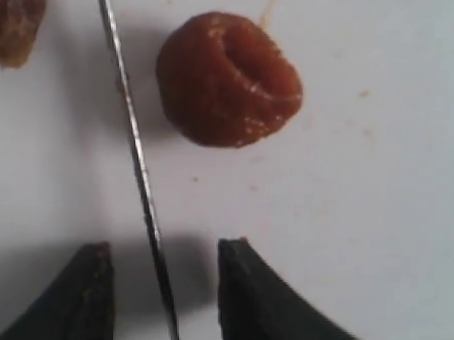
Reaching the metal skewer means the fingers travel 0.002 metres right, 0.008 metres down and 0.004 metres forward.
